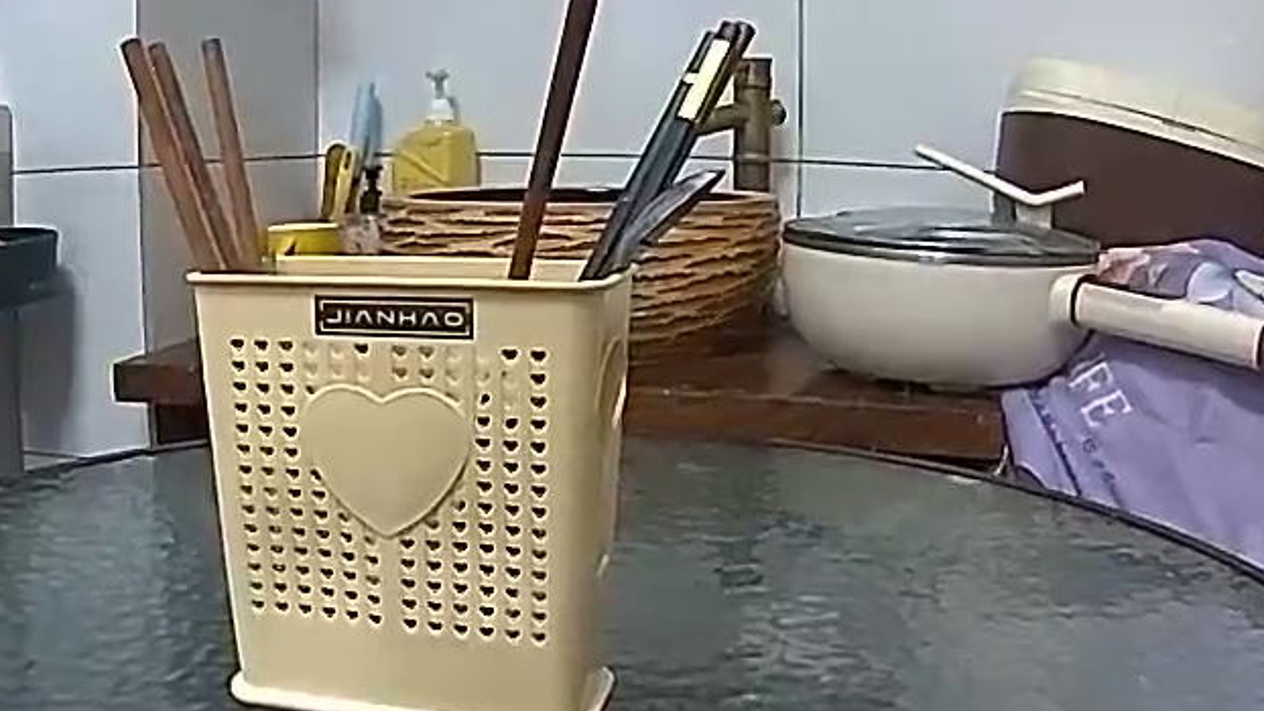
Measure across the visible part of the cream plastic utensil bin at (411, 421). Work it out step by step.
Real span ≈ 13.6 cm
Edges: (218, 490), (614, 505)
Span in pixels = √((614 − 218)² + (505 − 490)²) = 396 px
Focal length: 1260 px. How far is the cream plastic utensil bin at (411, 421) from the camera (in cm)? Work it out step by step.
Depth = focal length × real span / span in pixels = 1260 × 13.6 / 396 = 43.3 cm
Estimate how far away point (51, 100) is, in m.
1.19
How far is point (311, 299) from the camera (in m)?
0.40
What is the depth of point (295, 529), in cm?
42.7
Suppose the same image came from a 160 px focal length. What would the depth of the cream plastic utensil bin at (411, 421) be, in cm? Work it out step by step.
Depth = focal length × real span / span in pixels = 160 × 13.6 / 396 = 5.5 cm
